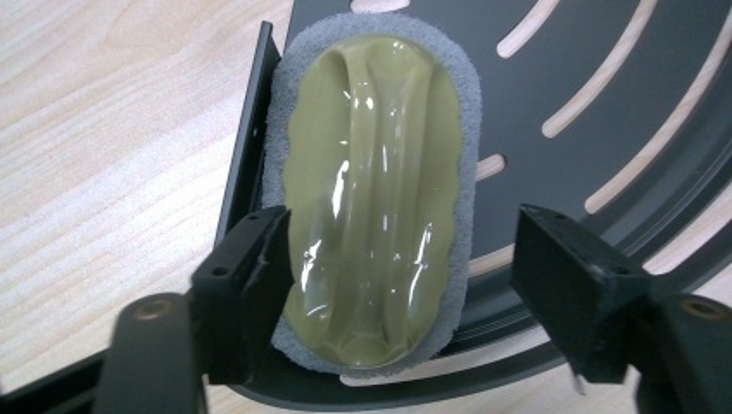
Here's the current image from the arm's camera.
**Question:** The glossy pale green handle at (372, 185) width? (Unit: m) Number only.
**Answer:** 0.06

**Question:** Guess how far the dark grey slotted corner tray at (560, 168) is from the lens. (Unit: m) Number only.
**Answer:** 0.17

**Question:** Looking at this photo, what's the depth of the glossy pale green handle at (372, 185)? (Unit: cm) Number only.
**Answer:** 10

